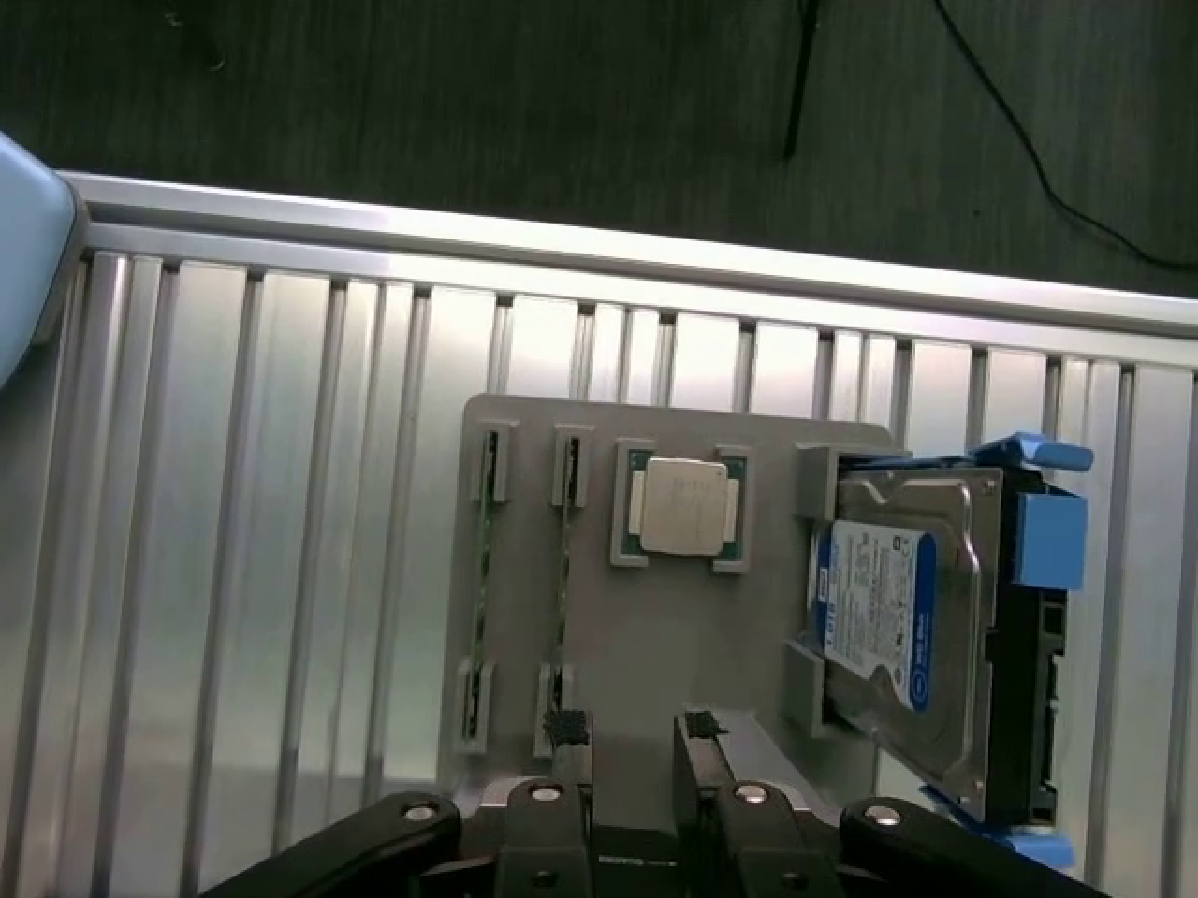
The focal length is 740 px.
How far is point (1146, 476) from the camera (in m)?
0.376
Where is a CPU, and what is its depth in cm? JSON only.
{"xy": [678, 507], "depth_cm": 33.7}
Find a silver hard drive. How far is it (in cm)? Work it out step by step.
Pixel: (899, 620)
Edge pixels: (899, 758), (913, 468)
Size in the image = √((913 - 899)² + (758 - 468)²) = 290 px
Actual size ≈ 10.0 cm
Depth = focal length · actual size / size in the image = 740 · 10.0 / 290 = 25.5 cm
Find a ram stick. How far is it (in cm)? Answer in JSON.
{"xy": [564, 599], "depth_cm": 34.2}
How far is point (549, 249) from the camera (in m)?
0.358
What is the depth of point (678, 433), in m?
0.353
